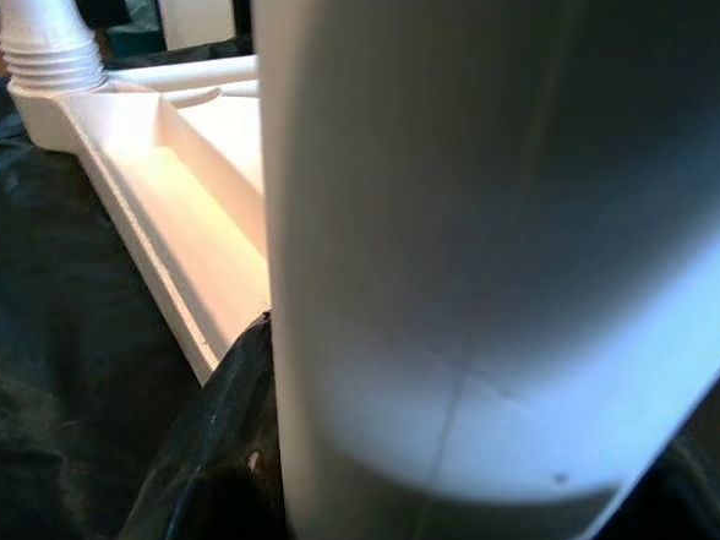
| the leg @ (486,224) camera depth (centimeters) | 4 |
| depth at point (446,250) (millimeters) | 47 |
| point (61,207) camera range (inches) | 10 |
